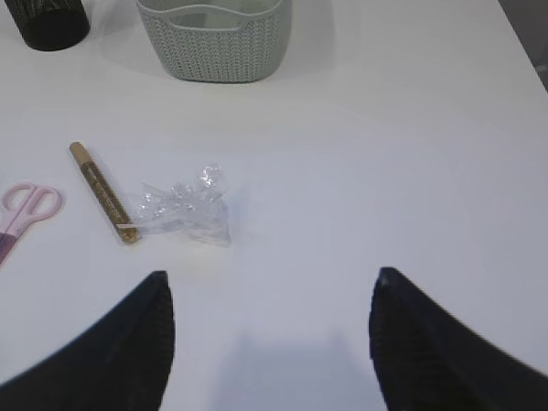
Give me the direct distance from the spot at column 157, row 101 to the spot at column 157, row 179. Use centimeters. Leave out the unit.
11.0
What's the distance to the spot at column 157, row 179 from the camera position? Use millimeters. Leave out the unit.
420
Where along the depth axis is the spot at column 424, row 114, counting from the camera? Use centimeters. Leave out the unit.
46.9
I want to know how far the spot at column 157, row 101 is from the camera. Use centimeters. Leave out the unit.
48.3
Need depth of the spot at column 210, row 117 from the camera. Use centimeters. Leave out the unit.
46.9
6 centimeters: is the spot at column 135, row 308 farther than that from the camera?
yep
